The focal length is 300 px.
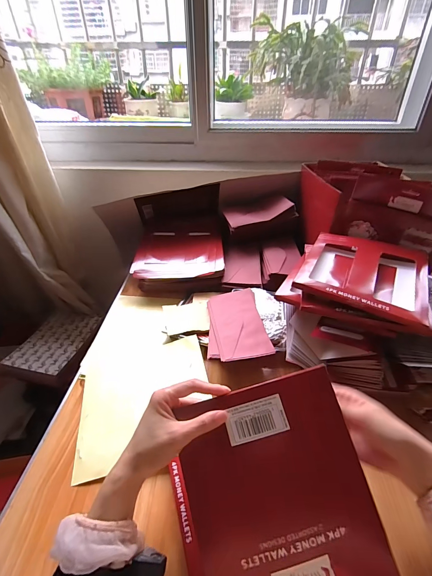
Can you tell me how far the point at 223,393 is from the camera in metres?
0.36

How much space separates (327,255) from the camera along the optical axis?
1.866 feet

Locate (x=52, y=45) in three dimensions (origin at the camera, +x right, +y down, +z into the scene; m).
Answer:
(-0.679, -1.012, 1.239)

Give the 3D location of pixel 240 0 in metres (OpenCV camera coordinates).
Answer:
(0.089, -1.053, 1.088)

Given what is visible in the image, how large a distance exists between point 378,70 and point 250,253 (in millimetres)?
1015

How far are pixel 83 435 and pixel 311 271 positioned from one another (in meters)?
0.45

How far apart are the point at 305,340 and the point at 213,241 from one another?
0.39 metres

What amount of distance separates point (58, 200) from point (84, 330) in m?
0.42

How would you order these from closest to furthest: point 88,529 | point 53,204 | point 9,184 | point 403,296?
point 88,529, point 403,296, point 9,184, point 53,204

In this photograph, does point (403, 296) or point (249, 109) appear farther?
point (249, 109)

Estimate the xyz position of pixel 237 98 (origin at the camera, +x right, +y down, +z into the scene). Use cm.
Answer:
(8.6, -77.7, 121.6)

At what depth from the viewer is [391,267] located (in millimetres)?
544

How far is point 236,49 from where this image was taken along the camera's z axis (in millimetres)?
1170

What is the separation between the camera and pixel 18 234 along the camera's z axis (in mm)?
834

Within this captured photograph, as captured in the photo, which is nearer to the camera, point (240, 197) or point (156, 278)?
point (156, 278)

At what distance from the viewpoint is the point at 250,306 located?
2.027 ft

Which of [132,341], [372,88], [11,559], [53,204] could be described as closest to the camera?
[11,559]

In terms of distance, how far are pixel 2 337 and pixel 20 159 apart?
696 millimetres

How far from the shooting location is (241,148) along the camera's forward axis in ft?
2.95

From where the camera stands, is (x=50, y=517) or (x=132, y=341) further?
(x=132, y=341)

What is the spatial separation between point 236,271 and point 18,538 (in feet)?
1.93

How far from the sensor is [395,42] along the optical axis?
1110 mm

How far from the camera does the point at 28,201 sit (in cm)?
84.6
